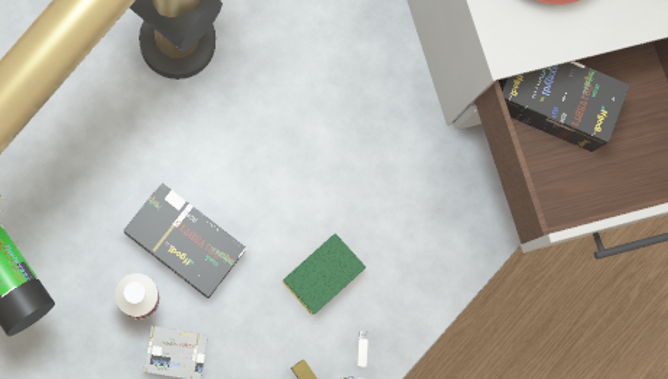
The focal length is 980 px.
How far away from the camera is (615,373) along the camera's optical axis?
8.149 ft

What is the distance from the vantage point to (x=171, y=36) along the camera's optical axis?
1366 mm

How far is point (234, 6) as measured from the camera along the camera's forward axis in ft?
5.188

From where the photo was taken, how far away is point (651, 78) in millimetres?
1508

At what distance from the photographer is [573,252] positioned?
2.525 meters

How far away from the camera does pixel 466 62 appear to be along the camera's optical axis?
1.429m

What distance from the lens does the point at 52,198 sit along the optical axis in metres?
1.486

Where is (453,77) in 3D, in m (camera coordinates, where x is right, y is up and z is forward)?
(0.179, 0.169, 1.500)

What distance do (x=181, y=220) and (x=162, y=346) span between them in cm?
18.9

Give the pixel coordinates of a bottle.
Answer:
[138, 295]

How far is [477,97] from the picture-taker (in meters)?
1.433

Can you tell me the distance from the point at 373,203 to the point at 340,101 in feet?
0.560

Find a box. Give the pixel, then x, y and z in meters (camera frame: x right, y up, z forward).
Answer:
(567, 103), at (0.326, 0.121, 1.417)

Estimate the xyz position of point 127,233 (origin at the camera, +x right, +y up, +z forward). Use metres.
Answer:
(-0.309, -0.067, 1.457)
